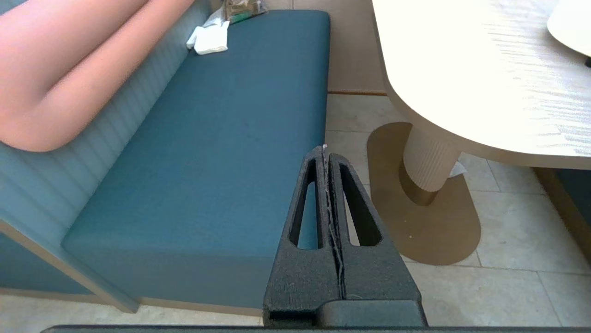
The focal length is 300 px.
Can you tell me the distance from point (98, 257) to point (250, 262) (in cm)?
31.9

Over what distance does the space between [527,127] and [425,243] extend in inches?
30.65

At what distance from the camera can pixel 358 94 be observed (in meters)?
1.667

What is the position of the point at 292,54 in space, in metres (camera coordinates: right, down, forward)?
(-0.011, -0.402, 1.057)

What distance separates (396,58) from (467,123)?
0.547 feet

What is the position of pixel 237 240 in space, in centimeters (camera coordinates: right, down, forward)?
(-11.2, 13.5, 57.9)

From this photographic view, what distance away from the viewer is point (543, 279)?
3.232ft

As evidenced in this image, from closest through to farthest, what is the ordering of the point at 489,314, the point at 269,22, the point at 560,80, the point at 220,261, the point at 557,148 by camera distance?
the point at 557,148 < the point at 560,80 < the point at 220,261 < the point at 489,314 < the point at 269,22

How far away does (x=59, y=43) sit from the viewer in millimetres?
528

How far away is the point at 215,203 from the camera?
2.092 ft

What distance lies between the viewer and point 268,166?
2.323ft

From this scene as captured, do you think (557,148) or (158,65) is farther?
(158,65)

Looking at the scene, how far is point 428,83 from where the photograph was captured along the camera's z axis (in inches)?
16.76

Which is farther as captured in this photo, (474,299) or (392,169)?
(392,169)

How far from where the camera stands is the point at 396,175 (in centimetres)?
126.1

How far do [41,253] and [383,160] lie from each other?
116.3 centimetres

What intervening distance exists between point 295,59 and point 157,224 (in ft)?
2.308

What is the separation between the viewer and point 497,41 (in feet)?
1.663

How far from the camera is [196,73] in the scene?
0.991 meters

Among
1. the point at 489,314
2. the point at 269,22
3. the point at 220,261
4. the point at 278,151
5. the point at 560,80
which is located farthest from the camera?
the point at 269,22

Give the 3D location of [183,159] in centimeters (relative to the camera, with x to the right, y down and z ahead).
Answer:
(-27.2, -2.4, 72.8)

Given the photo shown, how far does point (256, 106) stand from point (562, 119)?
2.198 feet
